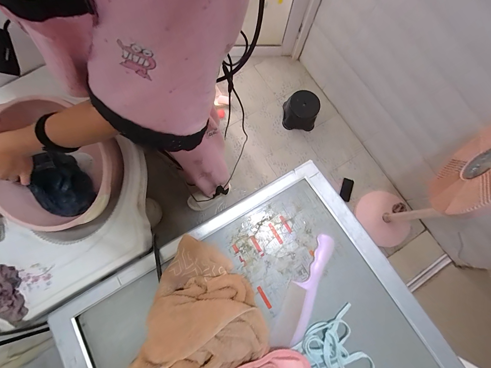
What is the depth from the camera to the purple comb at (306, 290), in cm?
37.5
